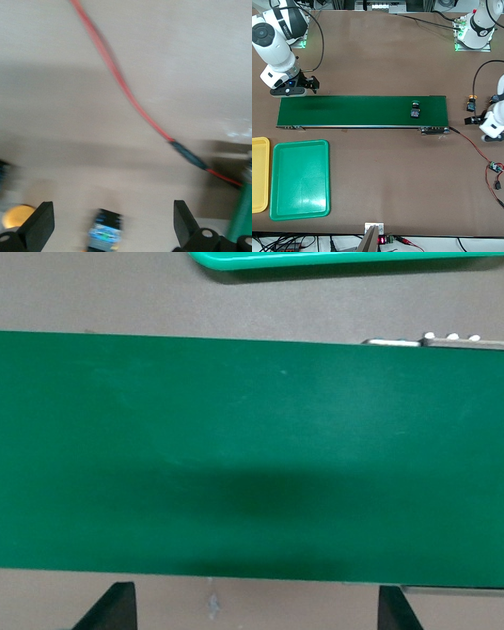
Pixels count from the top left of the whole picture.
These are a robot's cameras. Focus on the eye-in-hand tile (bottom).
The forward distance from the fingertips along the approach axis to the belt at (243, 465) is 4 inches.
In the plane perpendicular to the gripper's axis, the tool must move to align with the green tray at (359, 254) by 2 inches right and 7 inches up.
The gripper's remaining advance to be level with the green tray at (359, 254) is 6 inches.
